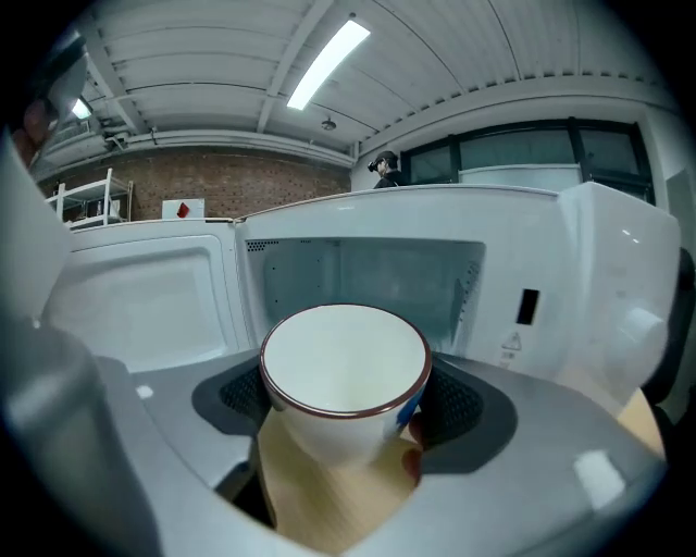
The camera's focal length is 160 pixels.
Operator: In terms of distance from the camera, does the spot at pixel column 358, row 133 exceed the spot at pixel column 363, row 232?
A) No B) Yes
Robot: B
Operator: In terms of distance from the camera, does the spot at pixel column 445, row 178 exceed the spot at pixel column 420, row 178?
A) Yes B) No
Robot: B
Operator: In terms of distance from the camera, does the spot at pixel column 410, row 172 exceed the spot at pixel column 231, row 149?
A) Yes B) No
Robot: A
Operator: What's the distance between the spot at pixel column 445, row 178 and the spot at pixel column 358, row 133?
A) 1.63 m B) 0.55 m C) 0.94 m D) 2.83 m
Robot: A
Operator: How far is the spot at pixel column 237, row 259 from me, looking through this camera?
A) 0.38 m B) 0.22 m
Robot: B
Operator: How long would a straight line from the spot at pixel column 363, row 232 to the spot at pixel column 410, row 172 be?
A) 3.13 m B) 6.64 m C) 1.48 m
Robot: A
